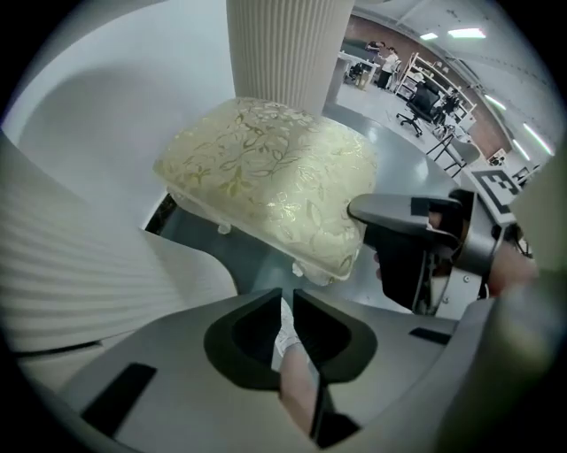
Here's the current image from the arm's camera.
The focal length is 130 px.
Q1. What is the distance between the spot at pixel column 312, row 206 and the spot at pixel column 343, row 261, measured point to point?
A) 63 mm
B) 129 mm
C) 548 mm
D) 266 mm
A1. A

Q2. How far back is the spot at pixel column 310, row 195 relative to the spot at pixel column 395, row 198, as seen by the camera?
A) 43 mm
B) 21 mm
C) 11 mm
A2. A

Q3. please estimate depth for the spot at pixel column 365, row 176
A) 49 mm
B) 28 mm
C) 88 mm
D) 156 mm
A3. D

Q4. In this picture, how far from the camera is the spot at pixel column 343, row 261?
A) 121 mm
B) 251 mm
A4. A

